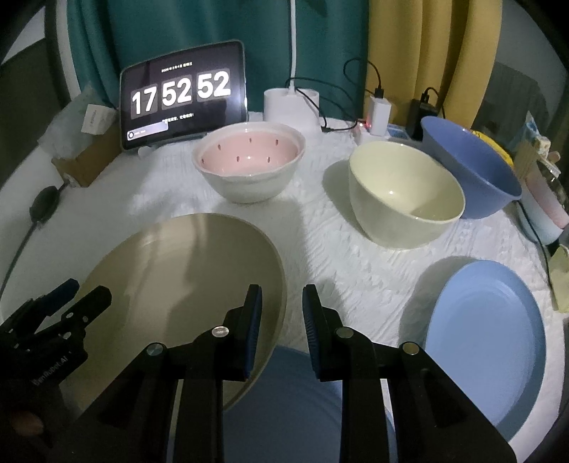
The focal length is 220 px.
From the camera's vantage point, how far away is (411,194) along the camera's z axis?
21.9 centimetres

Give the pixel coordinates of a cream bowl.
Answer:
[405, 199]

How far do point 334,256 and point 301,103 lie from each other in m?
0.25

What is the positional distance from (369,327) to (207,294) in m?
0.13

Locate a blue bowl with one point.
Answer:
(476, 171)

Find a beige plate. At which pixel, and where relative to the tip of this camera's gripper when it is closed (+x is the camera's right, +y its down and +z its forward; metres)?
(185, 278), offset (-0.085, 0.003, 0.045)

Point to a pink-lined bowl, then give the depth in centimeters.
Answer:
[249, 167], 27.3 centimeters

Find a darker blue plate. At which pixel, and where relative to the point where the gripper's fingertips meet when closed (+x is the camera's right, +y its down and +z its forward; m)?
(284, 399), offset (0.001, 0.073, -0.016)

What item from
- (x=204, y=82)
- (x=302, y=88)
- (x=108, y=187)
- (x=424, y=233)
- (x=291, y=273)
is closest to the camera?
(x=424, y=233)

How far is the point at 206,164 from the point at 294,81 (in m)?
0.23

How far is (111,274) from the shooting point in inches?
6.18

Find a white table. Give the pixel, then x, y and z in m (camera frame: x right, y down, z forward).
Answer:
(320, 249), at (0.035, 0.016, 0.198)

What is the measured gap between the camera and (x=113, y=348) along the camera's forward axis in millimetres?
123

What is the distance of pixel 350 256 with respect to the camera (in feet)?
0.63

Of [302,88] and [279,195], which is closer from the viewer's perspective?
[279,195]

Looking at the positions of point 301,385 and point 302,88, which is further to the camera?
point 302,88

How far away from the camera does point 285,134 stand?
0.803 feet

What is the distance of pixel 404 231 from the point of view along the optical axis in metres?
0.15

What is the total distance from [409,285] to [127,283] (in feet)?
0.84

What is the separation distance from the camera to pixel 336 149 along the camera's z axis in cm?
31.2

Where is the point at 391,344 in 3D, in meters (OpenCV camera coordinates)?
(0.084, 0.086, 0.138)

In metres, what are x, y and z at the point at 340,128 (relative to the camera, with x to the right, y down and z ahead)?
(0.105, -0.186, 0.351)

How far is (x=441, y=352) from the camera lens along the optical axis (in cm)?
12.0
